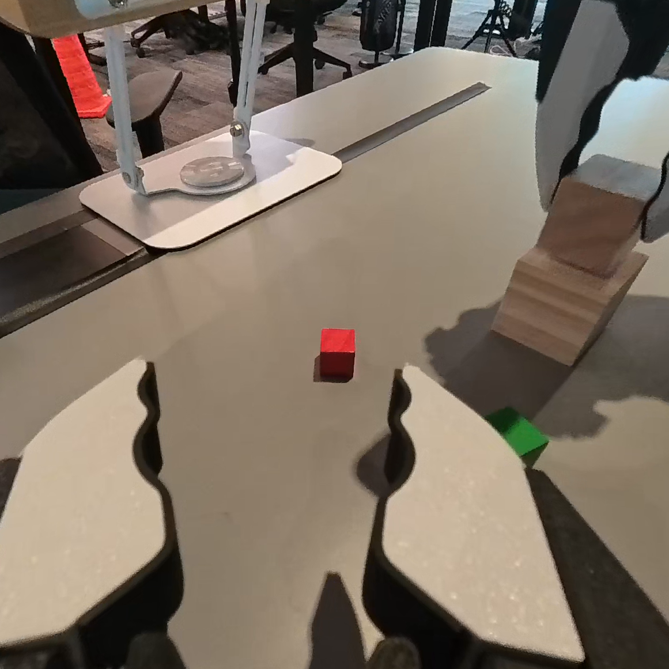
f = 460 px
Question: What's the z-distance of the surface at 278,71 from the camera? (in metres) Tell me briefly.
Answer: The range from the camera to the surface at 278,71 is 3.558 m.

Question: Distance of the surface at 664,502 from camera < 0.5 m? True or false?
Answer: true

Question: Depth estimate for the surface at 579,451, please. (in metres) Tell me briefly.
Answer: The surface at 579,451 lies at roughly 0.244 m from the camera.

